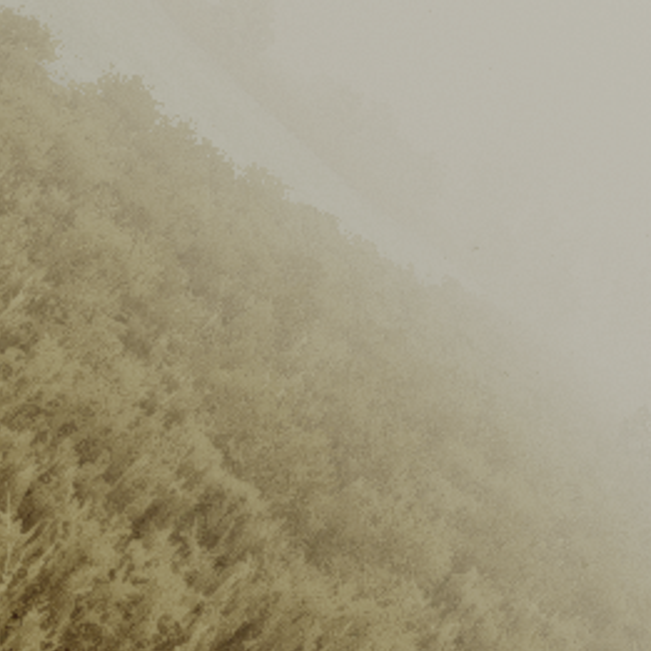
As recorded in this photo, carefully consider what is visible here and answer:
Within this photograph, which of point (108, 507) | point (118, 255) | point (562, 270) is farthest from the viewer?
point (562, 270)

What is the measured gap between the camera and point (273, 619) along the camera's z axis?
4.50m

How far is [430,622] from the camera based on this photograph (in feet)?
19.8

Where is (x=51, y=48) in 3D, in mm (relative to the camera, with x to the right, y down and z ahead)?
(-3120, -3241, 9223)

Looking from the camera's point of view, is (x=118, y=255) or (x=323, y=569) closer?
(x=323, y=569)

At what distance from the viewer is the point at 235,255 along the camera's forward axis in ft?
26.6

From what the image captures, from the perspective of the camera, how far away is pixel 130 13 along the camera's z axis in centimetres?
2111

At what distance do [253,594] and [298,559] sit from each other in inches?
36.2

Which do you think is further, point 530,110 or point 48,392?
point 530,110

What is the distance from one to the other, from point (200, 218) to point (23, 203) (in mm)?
3054

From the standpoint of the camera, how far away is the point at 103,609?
3.86 m

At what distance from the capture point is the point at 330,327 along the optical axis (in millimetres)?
9577

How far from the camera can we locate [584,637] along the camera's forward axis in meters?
8.37

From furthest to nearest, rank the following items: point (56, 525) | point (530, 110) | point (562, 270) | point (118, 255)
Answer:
point (530, 110), point (562, 270), point (118, 255), point (56, 525)

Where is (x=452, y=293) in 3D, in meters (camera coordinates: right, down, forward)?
(3.66, -1.03, 22.36)

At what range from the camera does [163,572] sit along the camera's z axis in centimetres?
402

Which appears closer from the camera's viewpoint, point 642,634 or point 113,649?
point 113,649

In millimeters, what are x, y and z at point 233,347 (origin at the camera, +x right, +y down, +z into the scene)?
(-722, 126, 6873)

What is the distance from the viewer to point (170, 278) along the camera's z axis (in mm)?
6874

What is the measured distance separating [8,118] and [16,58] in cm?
204

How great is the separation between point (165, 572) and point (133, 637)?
0.29 metres

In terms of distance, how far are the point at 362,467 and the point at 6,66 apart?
208 inches
